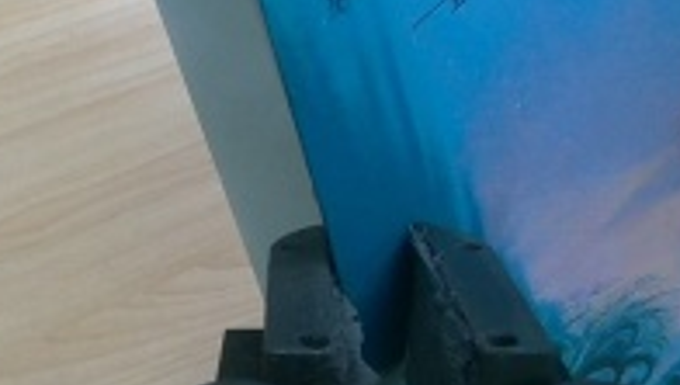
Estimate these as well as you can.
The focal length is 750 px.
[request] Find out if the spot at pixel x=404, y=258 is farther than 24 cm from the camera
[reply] no
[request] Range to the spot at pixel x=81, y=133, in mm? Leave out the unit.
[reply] 323
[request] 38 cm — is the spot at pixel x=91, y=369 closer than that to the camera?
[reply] yes
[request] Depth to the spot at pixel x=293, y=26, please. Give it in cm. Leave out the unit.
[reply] 8.5
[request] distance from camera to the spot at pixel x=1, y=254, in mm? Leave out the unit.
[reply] 279
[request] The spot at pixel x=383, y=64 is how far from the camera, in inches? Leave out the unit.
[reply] 3.7
